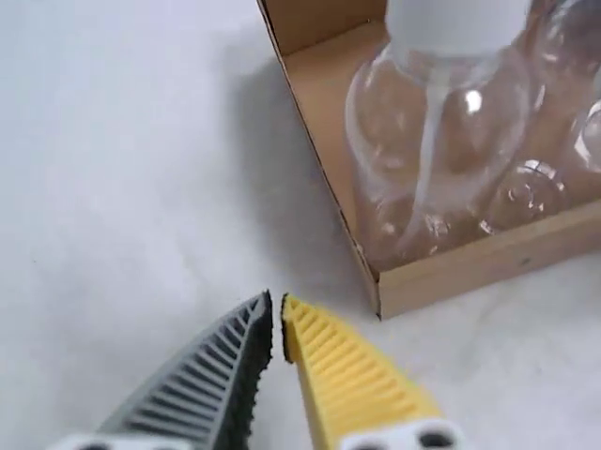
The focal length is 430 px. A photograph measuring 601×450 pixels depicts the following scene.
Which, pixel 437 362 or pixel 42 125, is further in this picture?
pixel 42 125

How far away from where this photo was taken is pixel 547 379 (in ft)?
0.579

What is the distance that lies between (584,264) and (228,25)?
23.9cm

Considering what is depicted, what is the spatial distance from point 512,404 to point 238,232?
147 mm

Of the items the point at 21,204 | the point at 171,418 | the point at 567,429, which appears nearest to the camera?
the point at 171,418

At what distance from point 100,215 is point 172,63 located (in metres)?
0.106

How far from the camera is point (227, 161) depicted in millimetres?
240

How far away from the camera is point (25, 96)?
0.905ft

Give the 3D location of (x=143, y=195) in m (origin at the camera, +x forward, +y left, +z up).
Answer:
(0.240, 0.086, 0.016)

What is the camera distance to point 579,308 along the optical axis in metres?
0.184

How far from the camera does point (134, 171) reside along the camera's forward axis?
0.807 feet

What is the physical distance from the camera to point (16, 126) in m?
0.267

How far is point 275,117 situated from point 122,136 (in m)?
0.092

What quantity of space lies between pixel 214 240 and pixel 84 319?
0.075 metres

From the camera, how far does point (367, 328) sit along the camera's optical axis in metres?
0.197

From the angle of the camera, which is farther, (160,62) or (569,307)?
(160,62)

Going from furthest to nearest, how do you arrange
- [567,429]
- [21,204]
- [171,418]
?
[21,204] → [567,429] → [171,418]

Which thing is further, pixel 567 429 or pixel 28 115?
pixel 28 115

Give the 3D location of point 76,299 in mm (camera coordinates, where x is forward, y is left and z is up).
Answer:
(220, 113, -39)

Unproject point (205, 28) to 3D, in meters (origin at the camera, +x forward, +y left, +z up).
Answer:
(0.276, 0.058, 0.126)

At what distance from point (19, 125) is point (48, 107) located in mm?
21

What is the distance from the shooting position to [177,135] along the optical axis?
0.250 m

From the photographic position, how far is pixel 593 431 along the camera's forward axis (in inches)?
6.54
